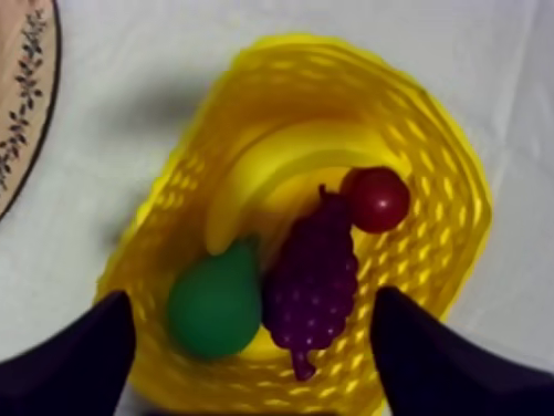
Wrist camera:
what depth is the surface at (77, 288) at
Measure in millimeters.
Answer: 286 mm
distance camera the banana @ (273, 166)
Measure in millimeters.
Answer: 279 mm
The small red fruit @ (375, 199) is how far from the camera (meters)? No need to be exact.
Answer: 0.28 m
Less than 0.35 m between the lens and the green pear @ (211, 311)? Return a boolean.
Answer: true
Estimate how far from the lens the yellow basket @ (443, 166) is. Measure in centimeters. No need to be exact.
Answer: 26 cm
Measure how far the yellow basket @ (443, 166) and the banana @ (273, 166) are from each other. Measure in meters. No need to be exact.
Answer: 0.11 m
